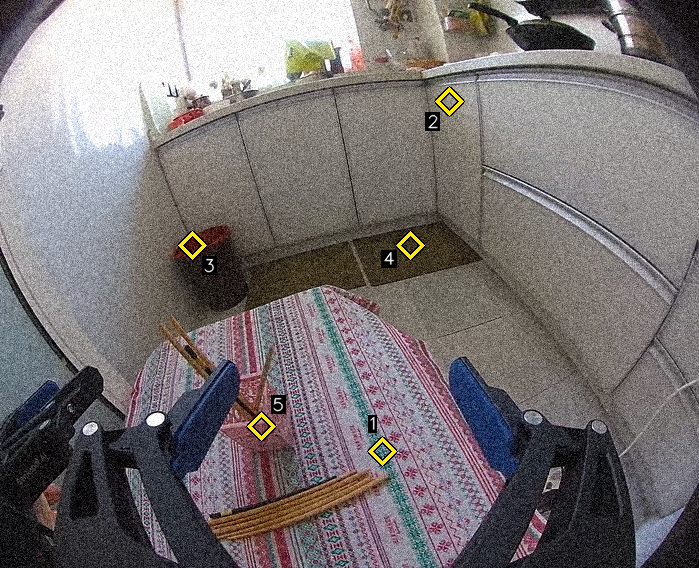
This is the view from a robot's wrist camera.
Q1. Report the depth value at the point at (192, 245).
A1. About 102.0 centimeters

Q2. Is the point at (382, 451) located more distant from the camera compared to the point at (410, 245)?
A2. No

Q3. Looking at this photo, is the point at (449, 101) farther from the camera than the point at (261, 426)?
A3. Yes

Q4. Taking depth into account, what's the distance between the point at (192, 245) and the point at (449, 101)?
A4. About 118.6 centimeters

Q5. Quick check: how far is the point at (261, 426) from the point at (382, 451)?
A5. About 15.8 centimeters

